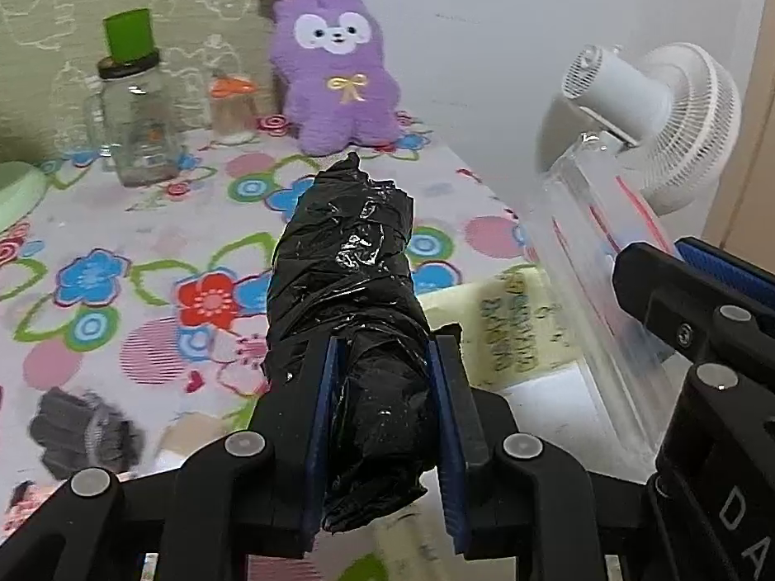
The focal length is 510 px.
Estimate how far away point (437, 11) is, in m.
0.68
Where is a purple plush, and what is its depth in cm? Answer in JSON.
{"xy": [328, 51], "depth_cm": 55.0}
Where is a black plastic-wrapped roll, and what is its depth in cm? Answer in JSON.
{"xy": [341, 275], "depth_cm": 13.5}
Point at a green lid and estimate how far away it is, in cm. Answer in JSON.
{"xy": [130, 40], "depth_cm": 44.7}
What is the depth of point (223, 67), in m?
0.62
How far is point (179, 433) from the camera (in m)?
0.26
